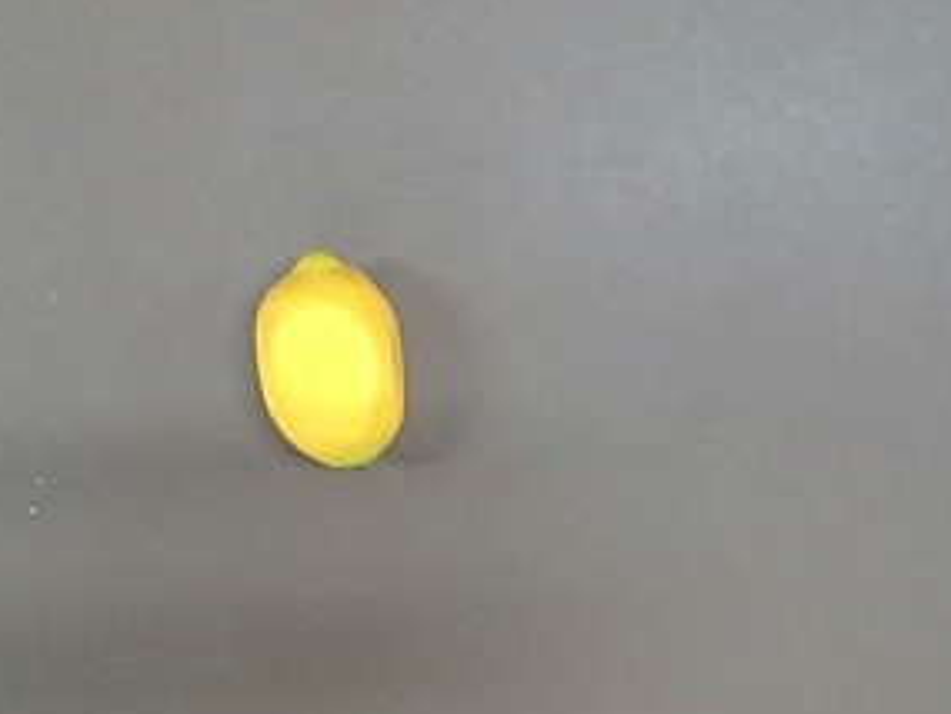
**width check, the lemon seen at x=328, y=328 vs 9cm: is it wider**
No.

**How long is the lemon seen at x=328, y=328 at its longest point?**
3.5in.

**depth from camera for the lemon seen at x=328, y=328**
20.6in.

